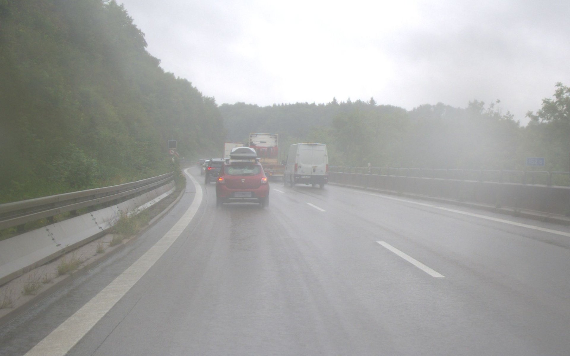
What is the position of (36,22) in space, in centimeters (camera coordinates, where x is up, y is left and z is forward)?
(831, 1359, 5593)

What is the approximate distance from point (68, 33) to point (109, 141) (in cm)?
1895

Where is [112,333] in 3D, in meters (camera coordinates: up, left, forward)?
(-1.40, 1.52, 9.02)

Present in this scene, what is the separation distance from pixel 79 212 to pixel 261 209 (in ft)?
41.7

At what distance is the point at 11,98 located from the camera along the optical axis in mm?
32856

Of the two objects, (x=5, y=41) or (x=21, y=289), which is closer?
(x=21, y=289)

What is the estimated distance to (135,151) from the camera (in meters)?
49.6

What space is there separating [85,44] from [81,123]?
32782mm

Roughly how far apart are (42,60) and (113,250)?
1049 inches

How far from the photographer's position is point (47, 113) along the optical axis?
3641 cm

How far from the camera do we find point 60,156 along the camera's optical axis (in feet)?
109

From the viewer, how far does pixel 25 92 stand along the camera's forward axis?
122 feet

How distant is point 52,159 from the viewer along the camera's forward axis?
29.6m

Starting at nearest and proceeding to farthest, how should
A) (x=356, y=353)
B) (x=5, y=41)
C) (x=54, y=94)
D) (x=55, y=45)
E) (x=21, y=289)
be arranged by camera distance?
1. (x=356, y=353)
2. (x=21, y=289)
3. (x=5, y=41)
4. (x=54, y=94)
5. (x=55, y=45)

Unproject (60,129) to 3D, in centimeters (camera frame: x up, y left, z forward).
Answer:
(156, 783, 3575)

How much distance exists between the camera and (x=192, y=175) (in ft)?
176

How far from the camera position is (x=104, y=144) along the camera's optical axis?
41.7m

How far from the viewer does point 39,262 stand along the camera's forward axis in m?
13.0

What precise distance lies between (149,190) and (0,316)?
71.2ft

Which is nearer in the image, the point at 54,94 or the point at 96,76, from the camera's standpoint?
the point at 54,94

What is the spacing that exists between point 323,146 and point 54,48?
15.9 metres

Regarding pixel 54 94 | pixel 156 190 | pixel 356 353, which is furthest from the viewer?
pixel 54 94

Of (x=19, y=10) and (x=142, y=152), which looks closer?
(x=19, y=10)
